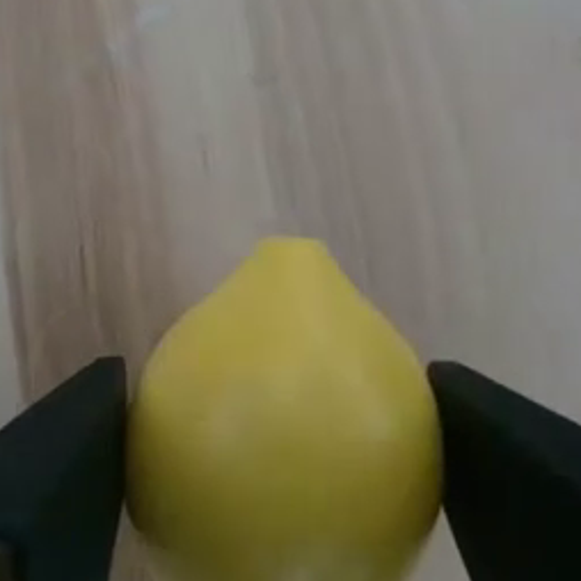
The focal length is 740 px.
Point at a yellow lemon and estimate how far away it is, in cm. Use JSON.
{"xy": [287, 428], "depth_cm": 8.5}
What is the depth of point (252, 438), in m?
0.085
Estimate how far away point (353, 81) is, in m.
0.136
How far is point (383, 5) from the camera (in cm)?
13.9
